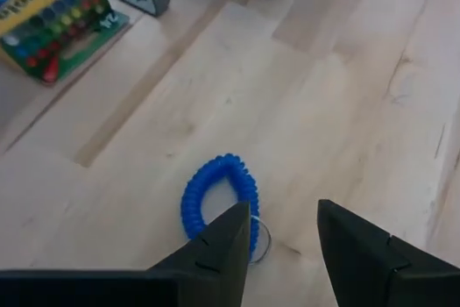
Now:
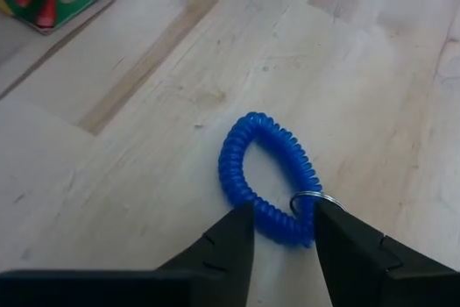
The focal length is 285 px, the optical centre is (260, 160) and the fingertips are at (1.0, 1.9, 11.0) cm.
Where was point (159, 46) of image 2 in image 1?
[140, 88]
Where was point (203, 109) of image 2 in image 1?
[175, 140]
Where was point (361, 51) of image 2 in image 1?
[317, 79]
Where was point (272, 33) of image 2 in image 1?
[237, 69]
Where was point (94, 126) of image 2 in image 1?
[86, 159]
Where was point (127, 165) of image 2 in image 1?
[111, 191]
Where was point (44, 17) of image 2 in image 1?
[48, 74]
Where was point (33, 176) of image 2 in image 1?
[39, 203]
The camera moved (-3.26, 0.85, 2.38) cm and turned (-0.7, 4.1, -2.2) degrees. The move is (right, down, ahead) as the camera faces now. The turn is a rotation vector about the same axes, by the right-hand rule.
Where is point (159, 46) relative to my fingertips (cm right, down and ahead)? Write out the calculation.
In image 1: (140, 88)
Lens distortion: small
Without the rotation = (140, 88) rotated by (0.7, -4.1, 2.2) degrees = (118, 77)
Shift in x = 118 - 159 = -41 px
Pixels from centre = 118 - 260 = -142 px
Depth = (focal length × move right - pixels from centre × move ahead) / shift = (285 × (-3.26) - (-142) × 2.38) / (-41) = (-929.1 - (-337.96)) / (-41) = -591.14 / (-41) = 14.4 cm
Right of the camera = (x - centre x) × depth / focal length = (159 - 260) × 14.4 / 285 = -5.1 cm
Down from the camera = (y - centre y) × depth / focal length = (46 - 160) × 14.4 / 285 = -5.8 cm
Offset = (right, down, depth) - fingertips = (-5.1, -5.8, 14.4) - (1.0, 1.9, 11.0) = (-6.1, -7.7, 3.4) cm
Between the fingers? no
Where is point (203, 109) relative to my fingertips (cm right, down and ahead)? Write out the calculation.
In image 1: (175, 140)
Lens distortion: small
Without the rotation = (175, 140) rotated by (0.7, -4.1, 2.2) degrees = (153, 132)
Shift in x = 153 - 203 = -50 px
Pixels from centre = 153 - 260 = -107 px
Depth = (focal length × move right - pixels from centre × move ahead) / shift = (285 × (-3.26) - (-107) × 2.38) / (-50) = (-929.1 - (-254.66)) / (-50) = -674.44 / (-50) = 13.5 cm
Right of the camera = (x - centre x) × depth / focal length = (203 - 260) × 13.5 / 285 = -2.7 cm
Down from the camera = (y - centre y) × depth / focal length = (109 - 160) × 13.5 / 285 = -2.4 cm
Offset = (right, down, depth) - fingertips = (-2.7, -2.4, 13.5) - (1.0, 1.9, 11.0) = (-3.7, -4.3, 2.5) cm
Between the fingers? no
